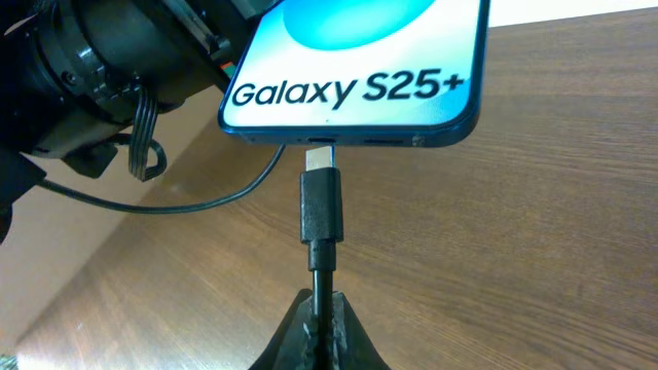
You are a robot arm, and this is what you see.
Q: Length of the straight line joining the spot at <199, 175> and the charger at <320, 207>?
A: 24.3 inches.
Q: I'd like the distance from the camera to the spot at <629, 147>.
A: 11.9 inches.
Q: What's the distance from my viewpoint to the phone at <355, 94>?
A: 3.3 inches.
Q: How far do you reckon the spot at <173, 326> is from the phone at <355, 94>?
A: 18.2 inches.
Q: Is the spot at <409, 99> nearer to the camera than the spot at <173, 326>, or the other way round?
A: The spot at <409, 99>.
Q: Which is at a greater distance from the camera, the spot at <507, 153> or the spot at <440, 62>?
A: The spot at <507, 153>.
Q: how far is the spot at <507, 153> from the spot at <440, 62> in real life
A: 12.9 inches.
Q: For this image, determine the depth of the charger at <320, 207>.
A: 3.6 inches.
